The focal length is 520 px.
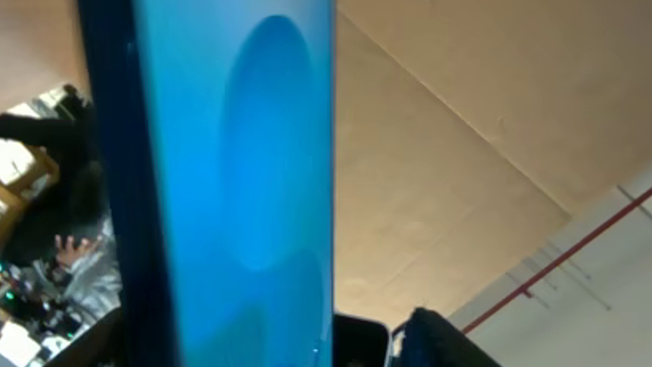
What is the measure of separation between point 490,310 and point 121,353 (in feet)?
12.50

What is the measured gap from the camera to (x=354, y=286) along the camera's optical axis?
996mm

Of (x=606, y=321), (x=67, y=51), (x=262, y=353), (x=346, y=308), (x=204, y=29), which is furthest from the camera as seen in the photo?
(x=606, y=321)

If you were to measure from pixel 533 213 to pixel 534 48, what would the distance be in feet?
0.88

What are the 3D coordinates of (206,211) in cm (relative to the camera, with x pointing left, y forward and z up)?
(1.7, 7.4, -0.4)

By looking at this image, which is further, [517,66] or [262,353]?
[517,66]

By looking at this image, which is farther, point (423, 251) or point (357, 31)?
point (423, 251)

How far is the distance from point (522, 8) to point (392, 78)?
20.9 centimetres

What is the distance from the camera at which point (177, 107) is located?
6.3 cm

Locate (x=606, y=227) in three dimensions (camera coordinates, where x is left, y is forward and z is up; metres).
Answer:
(-1.680, 3.289, -0.259)

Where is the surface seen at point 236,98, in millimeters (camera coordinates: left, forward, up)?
(14, 79, 13)

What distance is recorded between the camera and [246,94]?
83 millimetres

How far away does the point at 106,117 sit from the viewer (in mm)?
58

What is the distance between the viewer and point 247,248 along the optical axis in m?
0.09

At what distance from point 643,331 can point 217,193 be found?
3946 millimetres

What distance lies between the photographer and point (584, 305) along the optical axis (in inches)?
138.33

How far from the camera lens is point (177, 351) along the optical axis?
73 millimetres

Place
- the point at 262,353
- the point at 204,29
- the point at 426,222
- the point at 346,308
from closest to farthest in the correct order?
the point at 204,29 < the point at 262,353 < the point at 426,222 < the point at 346,308

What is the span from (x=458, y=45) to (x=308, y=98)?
735 millimetres

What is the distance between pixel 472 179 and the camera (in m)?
0.87

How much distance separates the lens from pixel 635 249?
3.34m

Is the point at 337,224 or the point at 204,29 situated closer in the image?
the point at 204,29

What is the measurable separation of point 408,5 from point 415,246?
412 millimetres
